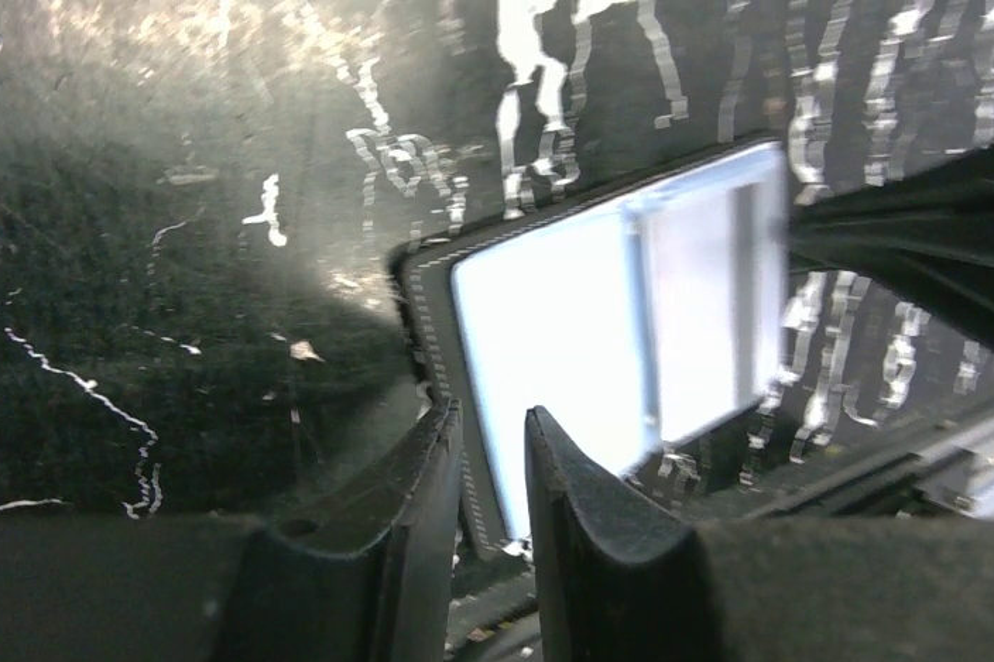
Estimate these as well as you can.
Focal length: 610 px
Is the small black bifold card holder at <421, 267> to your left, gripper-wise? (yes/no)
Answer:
yes
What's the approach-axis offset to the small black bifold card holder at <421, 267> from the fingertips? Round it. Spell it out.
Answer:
four centimetres
